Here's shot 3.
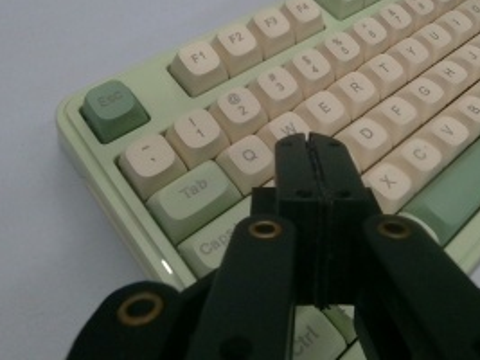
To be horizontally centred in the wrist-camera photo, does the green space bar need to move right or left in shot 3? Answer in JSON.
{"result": "left"}
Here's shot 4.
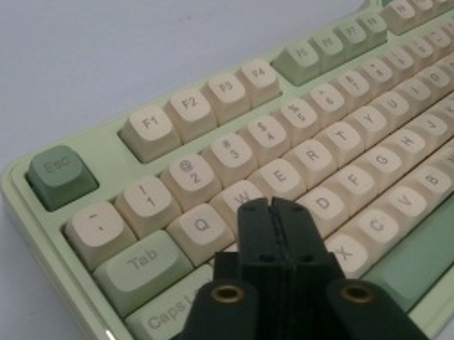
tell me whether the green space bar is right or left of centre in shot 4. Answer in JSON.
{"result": "right"}
